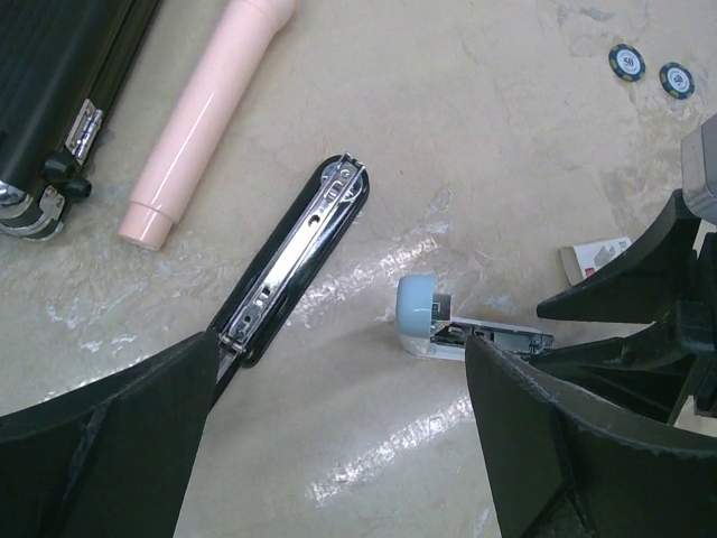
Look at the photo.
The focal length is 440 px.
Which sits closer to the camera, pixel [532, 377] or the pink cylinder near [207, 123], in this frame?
Pixel [532, 377]
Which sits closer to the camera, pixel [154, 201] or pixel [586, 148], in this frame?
Pixel [154, 201]
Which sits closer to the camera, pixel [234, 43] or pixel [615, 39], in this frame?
Pixel [234, 43]
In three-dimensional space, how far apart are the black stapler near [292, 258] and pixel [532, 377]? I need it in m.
~0.184 m
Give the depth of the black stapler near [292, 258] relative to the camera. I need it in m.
~0.264 m
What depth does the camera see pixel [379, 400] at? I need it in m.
~0.286 m
